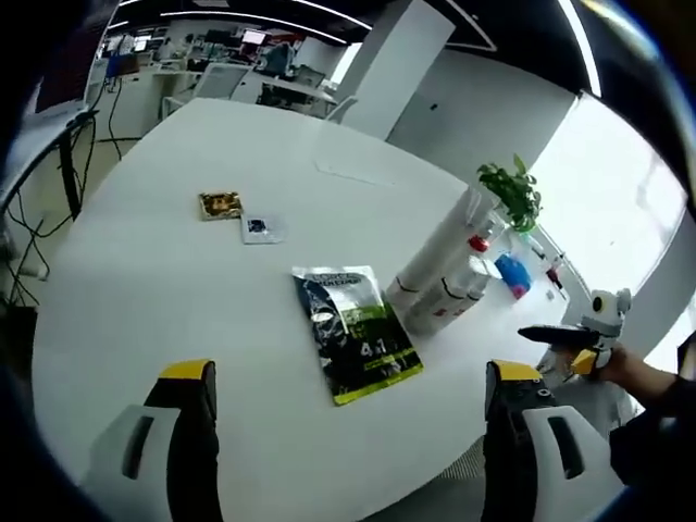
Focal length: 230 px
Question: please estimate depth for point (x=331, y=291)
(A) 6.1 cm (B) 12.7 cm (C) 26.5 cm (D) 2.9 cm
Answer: (C)

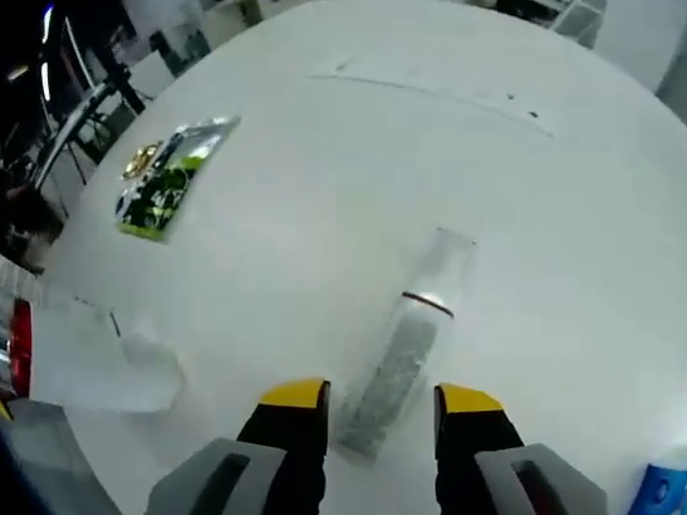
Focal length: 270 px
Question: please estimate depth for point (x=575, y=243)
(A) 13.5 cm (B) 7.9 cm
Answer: (A)

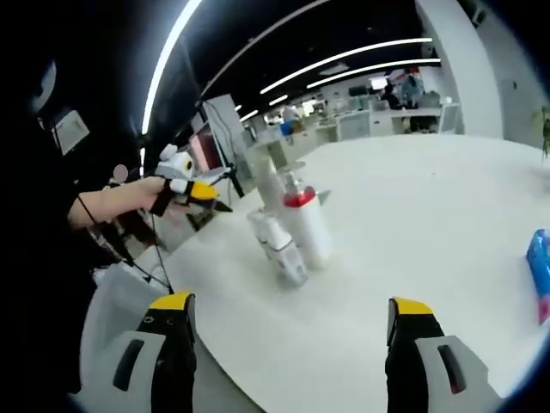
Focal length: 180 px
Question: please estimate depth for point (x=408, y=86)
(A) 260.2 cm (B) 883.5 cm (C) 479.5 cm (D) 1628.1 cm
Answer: (A)

